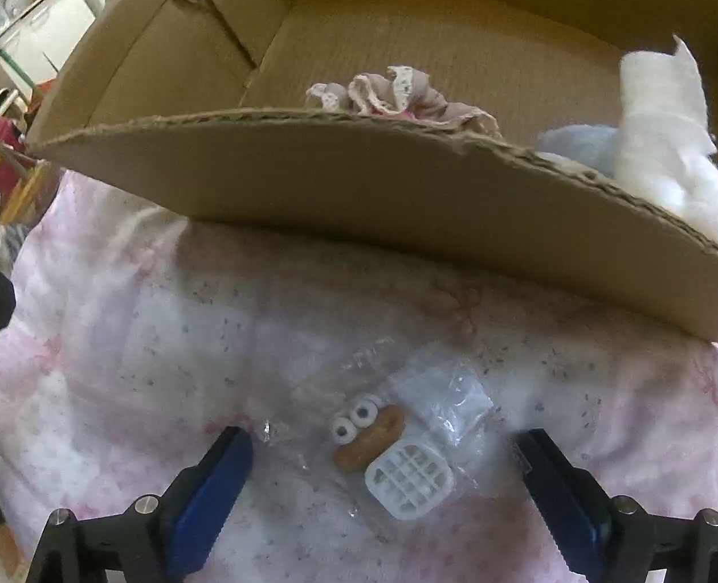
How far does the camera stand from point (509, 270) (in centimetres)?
10.6

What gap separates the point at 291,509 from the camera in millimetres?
98

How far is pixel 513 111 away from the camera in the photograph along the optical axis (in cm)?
14.0

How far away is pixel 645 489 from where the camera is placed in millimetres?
78

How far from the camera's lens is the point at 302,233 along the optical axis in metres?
0.13

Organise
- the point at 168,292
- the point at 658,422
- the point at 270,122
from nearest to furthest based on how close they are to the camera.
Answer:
the point at 270,122 < the point at 658,422 < the point at 168,292

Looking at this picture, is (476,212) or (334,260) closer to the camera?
(476,212)

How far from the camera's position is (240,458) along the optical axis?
9.6 centimetres

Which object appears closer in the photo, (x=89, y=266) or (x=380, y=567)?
(x=380, y=567)

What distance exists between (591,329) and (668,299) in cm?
3.6

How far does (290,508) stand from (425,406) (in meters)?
0.06

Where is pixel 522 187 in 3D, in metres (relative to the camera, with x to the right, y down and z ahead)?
(0.025, -0.017, 0.049)

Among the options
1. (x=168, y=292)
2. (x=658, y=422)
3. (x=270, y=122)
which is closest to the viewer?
(x=270, y=122)

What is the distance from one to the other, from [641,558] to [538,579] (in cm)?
6.4

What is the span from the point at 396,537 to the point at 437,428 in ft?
0.13

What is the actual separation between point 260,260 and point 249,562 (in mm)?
111

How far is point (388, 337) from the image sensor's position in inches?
4.43

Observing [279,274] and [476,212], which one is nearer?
[476,212]

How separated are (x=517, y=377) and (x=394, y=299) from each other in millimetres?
48

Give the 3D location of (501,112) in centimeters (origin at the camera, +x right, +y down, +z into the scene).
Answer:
(6.4, -8.7, 14.1)

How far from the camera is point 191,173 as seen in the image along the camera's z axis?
8.0 centimetres

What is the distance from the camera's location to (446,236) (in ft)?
0.30

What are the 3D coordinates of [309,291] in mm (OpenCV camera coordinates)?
(-17, 0, 123)
